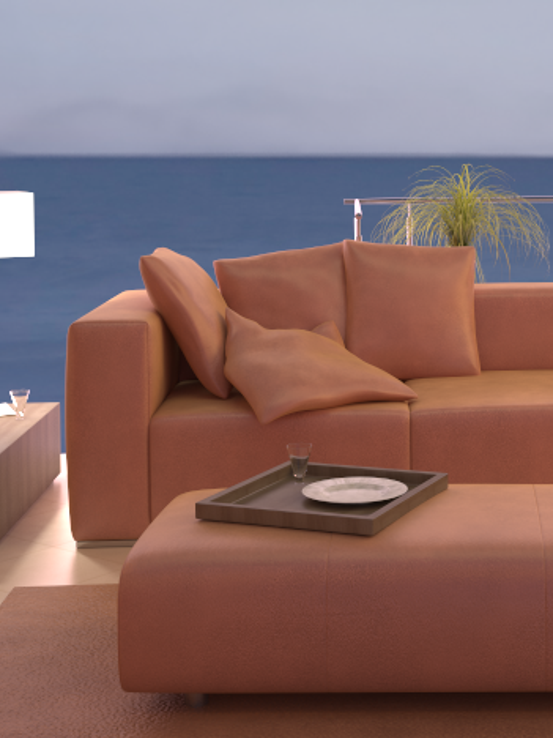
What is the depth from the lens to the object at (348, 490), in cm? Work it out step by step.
Edges: (302, 492), (407, 487)
Real size across the view ≈ 23.9 cm
Size in the image = √((407 - 302)² + (492 - 487)²) = 105 px
Focal length ≈ 1400 px
Depth = focal length · real size / size in the image = 1400 · 23.9 / 105 = 318.7 cm
